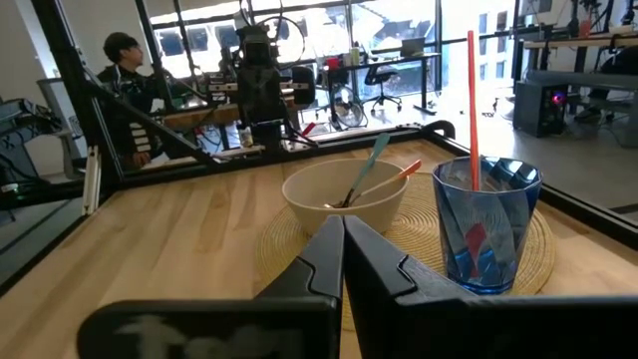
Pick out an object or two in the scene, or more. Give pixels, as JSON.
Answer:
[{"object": "person", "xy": [127, 69]}]

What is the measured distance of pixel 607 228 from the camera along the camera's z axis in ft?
1.202

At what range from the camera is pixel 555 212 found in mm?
419

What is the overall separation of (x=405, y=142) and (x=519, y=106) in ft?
11.119

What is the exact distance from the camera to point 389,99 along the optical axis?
501.2 cm

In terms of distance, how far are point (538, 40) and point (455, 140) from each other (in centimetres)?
382.8

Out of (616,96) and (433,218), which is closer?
(433,218)

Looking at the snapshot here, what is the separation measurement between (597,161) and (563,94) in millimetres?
899

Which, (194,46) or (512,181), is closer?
(512,181)

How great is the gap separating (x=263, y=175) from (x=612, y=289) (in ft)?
1.890

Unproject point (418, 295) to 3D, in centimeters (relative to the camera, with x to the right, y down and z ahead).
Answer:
(1.8, 2.1, 5.8)

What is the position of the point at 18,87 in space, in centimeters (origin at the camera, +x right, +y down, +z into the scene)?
(-310.6, -94.1, 330.6)

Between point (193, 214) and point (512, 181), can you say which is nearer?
point (512, 181)

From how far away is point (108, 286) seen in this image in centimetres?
39.8

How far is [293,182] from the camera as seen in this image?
46.5 cm

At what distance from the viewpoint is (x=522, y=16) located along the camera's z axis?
151.60 inches

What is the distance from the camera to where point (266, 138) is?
29.79 inches

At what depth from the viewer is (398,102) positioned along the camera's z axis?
499.0 cm
